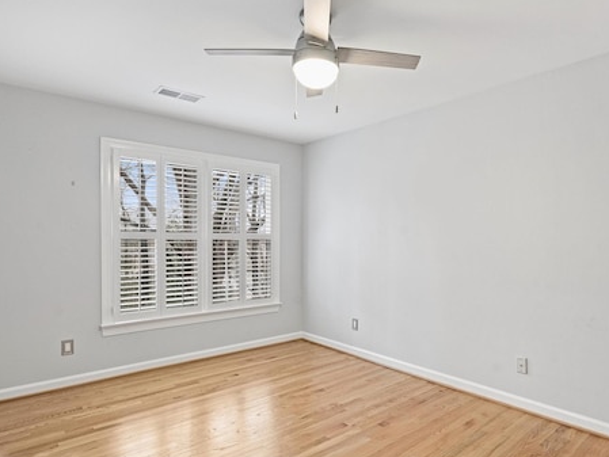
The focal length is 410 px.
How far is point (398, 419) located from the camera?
2853 millimetres

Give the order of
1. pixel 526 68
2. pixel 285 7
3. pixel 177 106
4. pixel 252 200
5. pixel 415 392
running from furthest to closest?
pixel 252 200
pixel 177 106
pixel 415 392
pixel 526 68
pixel 285 7

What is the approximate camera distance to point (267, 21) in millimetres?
2406

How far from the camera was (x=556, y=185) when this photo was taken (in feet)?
9.12

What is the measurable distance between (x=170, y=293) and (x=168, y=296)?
30 mm

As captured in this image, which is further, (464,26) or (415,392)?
(415,392)

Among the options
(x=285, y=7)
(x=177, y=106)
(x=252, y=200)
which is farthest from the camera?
(x=252, y=200)

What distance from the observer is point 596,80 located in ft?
8.46

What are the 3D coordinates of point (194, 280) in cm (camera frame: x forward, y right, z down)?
(449, -114, 55)

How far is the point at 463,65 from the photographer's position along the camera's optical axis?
2.83 metres

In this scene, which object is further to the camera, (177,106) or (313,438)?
(177,106)

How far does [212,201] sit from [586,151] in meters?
3.55

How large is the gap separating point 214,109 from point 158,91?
0.56 m

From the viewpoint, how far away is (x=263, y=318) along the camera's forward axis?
4.99 meters

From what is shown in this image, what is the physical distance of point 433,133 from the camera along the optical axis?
3.68m

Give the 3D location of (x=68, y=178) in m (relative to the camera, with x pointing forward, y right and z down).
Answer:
(3.86, -2.03, -0.43)

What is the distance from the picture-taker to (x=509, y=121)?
309cm

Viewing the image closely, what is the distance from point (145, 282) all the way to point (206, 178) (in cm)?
124

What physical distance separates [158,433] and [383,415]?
156 cm

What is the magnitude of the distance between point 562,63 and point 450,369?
8.47ft

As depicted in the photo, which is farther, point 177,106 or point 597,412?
point 177,106

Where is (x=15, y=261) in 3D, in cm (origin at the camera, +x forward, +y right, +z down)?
(363, -231, 27)

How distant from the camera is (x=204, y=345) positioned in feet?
14.9
